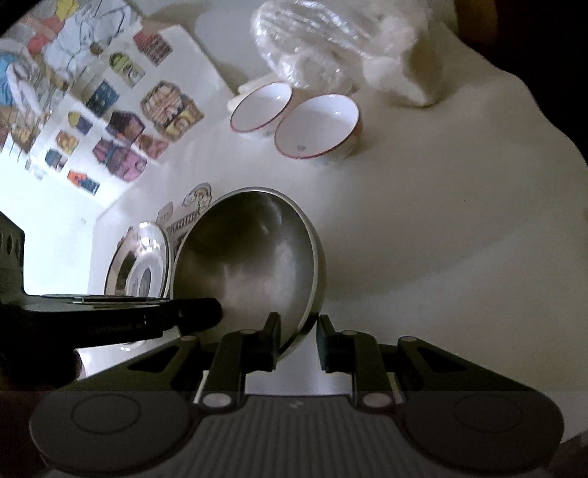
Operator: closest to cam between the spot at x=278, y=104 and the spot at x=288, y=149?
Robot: spot at x=288, y=149
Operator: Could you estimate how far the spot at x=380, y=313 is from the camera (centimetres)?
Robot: 19.3
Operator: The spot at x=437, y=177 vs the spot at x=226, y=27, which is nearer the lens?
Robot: spot at x=437, y=177
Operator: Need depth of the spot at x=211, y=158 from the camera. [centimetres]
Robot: 36.4
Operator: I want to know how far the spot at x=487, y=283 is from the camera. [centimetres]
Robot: 16.2
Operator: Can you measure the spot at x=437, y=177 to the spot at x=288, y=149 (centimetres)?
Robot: 14.5
